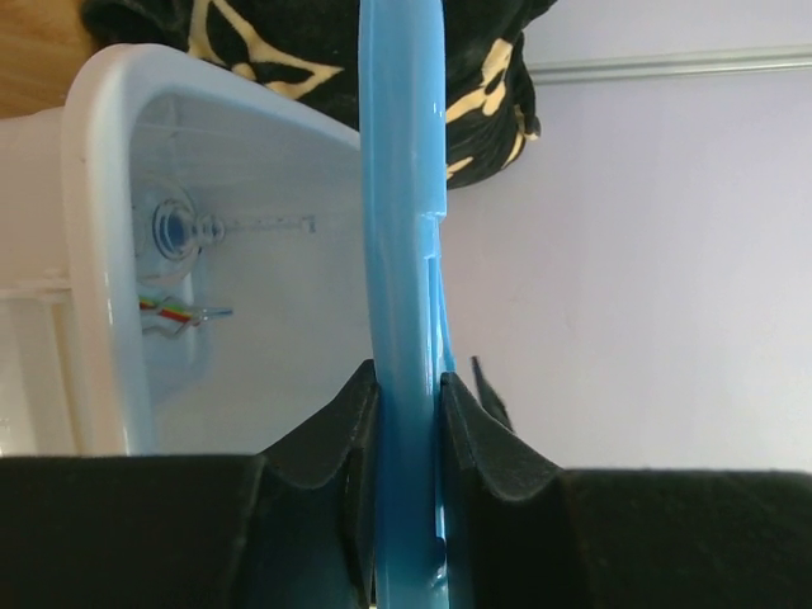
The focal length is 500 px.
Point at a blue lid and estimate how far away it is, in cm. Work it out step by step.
Position in the image: (401, 51)
Endpoints: (369, 305), (443, 303)
Size in the image = √((443 − 369)² + (305 − 303)²) = 74 px
True size ≈ 1.7 cm
Distance from the camera = focal length × true size ÷ size in the image = 500 × 1.7 ÷ 74 = 11.5 cm
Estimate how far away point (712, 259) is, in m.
0.864
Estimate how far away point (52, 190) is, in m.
0.145
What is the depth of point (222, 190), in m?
0.428
